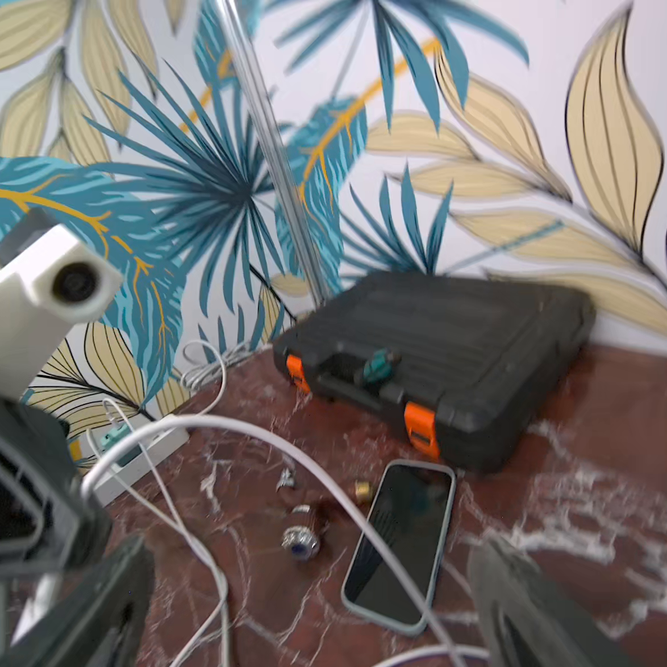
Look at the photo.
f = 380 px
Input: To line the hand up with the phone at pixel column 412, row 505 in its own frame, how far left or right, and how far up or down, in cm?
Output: right: 10.0; down: 22.5
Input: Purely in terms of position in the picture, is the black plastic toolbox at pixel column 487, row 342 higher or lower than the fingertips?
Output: Higher
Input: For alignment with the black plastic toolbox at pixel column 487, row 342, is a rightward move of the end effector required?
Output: Yes
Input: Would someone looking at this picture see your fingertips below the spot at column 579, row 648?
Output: No
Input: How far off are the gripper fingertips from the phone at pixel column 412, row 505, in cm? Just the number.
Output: 32.4
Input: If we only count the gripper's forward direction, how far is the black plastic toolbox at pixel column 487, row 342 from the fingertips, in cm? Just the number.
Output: 33.2
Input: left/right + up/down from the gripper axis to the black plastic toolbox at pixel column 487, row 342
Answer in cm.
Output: right: 20.2; down: 11.6
